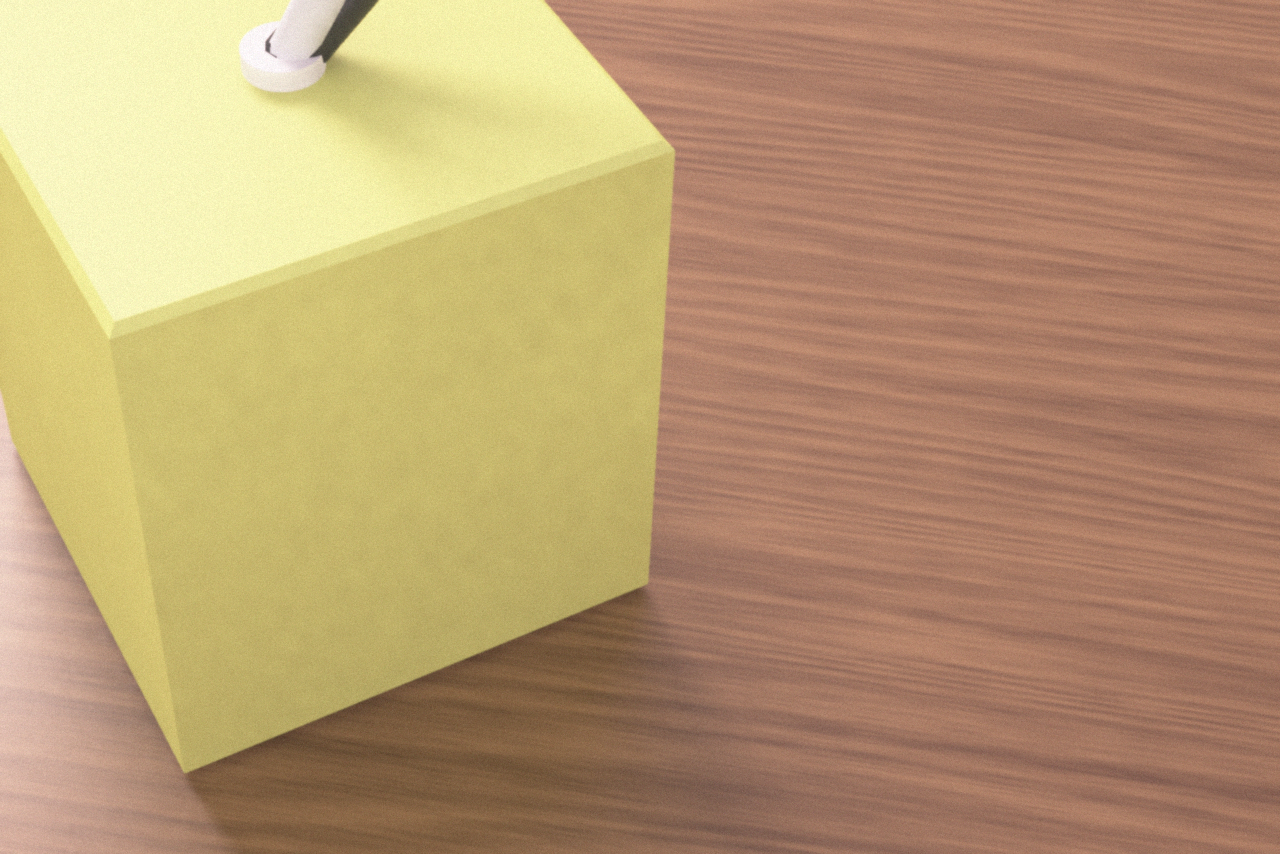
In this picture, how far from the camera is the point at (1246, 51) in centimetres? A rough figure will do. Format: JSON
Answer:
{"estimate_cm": 74}
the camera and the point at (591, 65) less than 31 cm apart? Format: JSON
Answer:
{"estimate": false}
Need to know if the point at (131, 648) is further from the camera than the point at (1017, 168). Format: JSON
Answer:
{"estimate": false}
